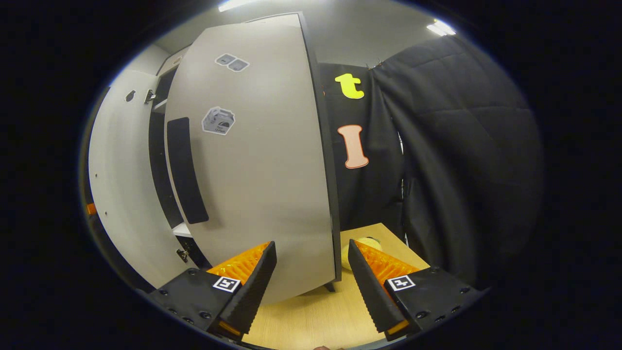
how far away is the spot at column 342, row 288 from the camera in this shot
1. 40 cm
2. 80 cm
Answer:
1
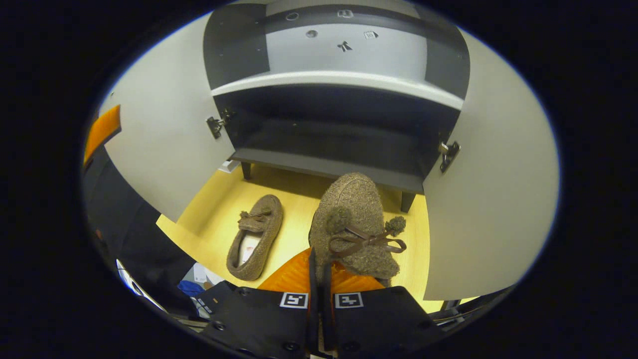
how far away is the floor at column 294, row 200 from the camera in this shot
1. 41 cm
2. 19 cm
3. 28 cm
4. 12 cm
Answer:
1
